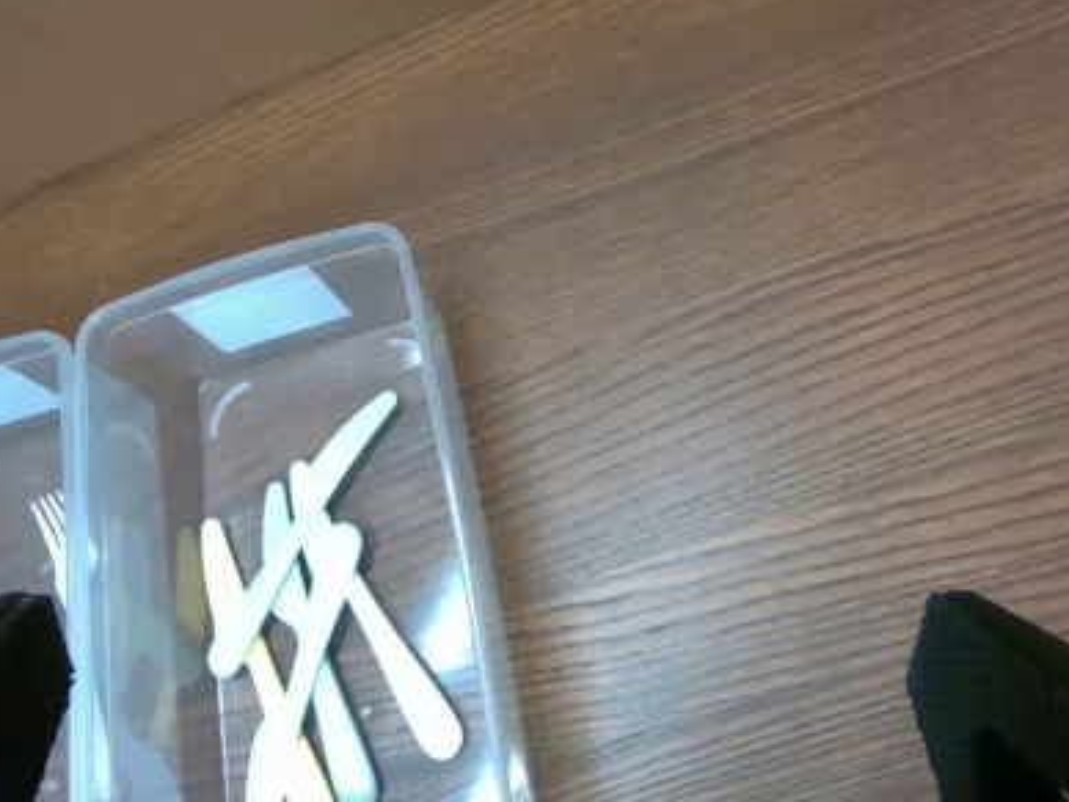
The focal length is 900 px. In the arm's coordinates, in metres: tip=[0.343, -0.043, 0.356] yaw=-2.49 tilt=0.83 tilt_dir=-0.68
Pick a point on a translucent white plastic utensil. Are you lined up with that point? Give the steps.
Translucent white plastic utensil: pixel (340, 737)
Spot straight below the gripper: (670, 644)
Gap right in the image ≈ -0.163 m
Gap up in the image ≈ -0.044 m
Image right, in the arm's axes = (cos(yaw), sin(yaw)) = (cos(-2.49), sin(-2.49)) = (-0.795, -0.606)
Image up, in the arm's axes = (-sin(yaw), cos(yaw)) = (0.606, -0.795)
Move = gap right × image right + gap up × image up = -0.163 × (-0.795, -0.606) + (-0.044) × (0.606, -0.795) = (0.103, 0.134) m
New position = tip + move = (0.343, -0.043) + (0.103, 0.134) = (0.446, 0.091) m
Distance to move = √(0.103² + 0.134²) = 0.169 m
Lined up (within 0.02 m)? 0.169 ≥ 0.02, so no
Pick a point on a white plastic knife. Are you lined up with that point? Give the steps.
White plastic knife: pixel (354, 439)
Spot straight below the gripper: (670, 644)
Gap right in the image ≈ -0.165 m
Gap up in the image ≈ 0.106 m
Image right, in the arm's axes = (cos(yaw), sin(yaw)) = (cos(-2.49), sin(-2.49)) = (-0.795, -0.606)
Image up, in the arm's axes = (-sin(yaw), cos(yaw)) = (0.606, -0.795)
Move = gap right × image right + gap up × image up = -0.165 × (-0.795, -0.606) + 0.106 × (0.606, -0.795) = (0.195, 0.016) m
New position = tip + move = (0.343, -0.043) + (0.195, 0.016) = (0.538, -0.027) m
Distance to move = √(0.195² + 0.016²) = 0.196 m
Lined up (within 0.02 m)? 0.196 ≥ 0.02, so no
